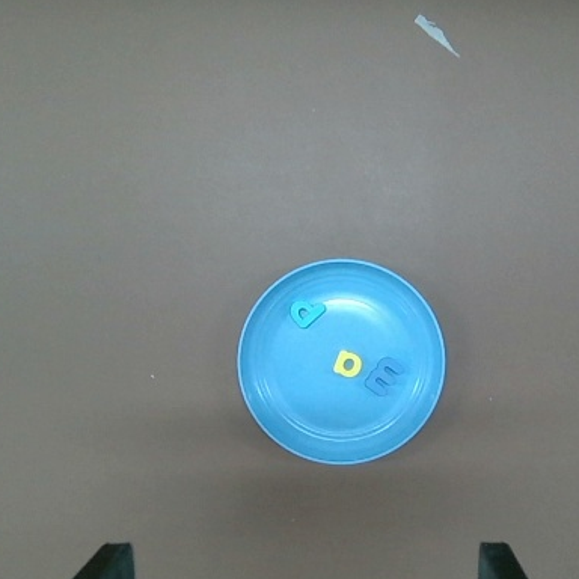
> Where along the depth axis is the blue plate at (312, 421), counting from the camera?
57.7 centimeters.
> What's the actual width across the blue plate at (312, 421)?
19.8 centimeters.
